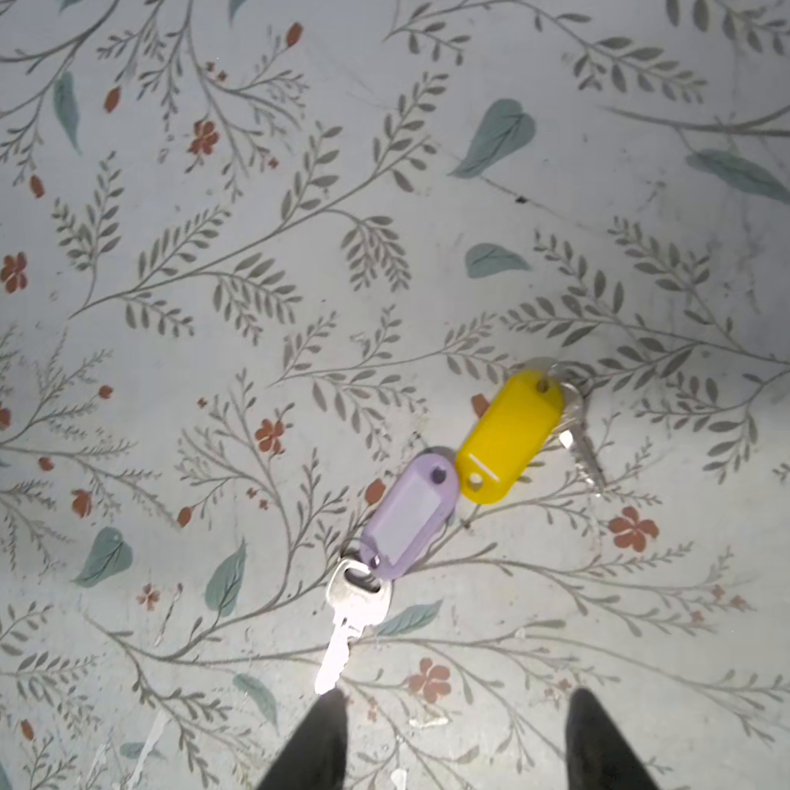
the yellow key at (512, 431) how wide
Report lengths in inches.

Just about 0.8 in.

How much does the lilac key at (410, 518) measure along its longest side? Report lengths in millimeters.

Maybe 48 mm.

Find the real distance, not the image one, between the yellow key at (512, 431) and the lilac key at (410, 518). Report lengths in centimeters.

I get 4.7 cm.

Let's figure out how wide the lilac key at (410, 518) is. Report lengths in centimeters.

2.4 cm or so.

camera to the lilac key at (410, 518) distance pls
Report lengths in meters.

It's roughly 0.186 m from the lens.

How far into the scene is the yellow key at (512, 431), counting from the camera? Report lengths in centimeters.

The camera is 17.5 cm from the yellow key at (512, 431).

